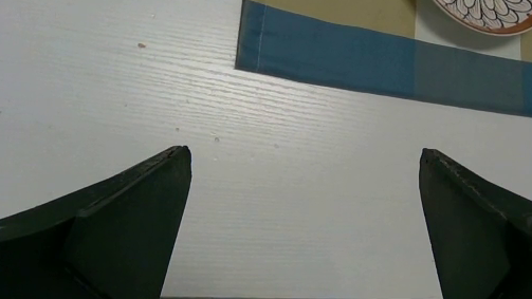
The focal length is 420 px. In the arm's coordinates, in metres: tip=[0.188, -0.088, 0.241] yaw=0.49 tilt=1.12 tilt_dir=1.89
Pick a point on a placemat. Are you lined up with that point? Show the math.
Placemat: pixel (338, 16)
Where the gripper would land, going straight down: (224, 180)
Gap right in the image ~ 0.103 m
Gap up in the image ~ 0.166 m
Image right, in the arm's axes = (cos(yaw), sin(yaw)) = (cos(0.49), sin(0.49)) = (0.882, 0.471)
Image up, in the arm's axes = (-sin(yaw), cos(yaw)) = (-0.471, 0.882)
Move = gap right * image right + gap up * image up = 0.103 * (0.882, 0.471) + 0.166 * (-0.471, 0.882) = (0.013, 0.195) m
Goal = tip + move = (0.188, -0.088) + (0.013, 0.195) = (0.201, 0.107) m
Length of the move = sqrt(0.013**2 + 0.195**2) = 0.195 m
Lined up (within 0.02 m)? 0.195 >= 0.02, so no
